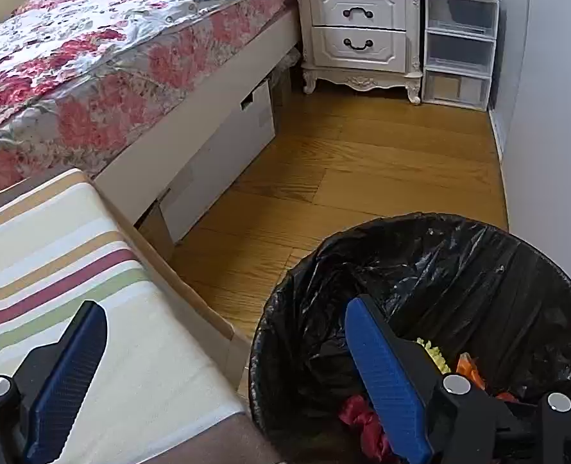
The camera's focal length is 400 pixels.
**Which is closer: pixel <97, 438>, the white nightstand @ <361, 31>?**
Pixel <97, 438>, it seems.

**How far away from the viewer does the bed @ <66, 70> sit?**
59.8 cm.

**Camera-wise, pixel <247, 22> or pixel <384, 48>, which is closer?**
That would be pixel <247, 22>.

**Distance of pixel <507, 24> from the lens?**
119.8 cm, roughly.

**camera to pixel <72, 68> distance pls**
60.8 cm or so.

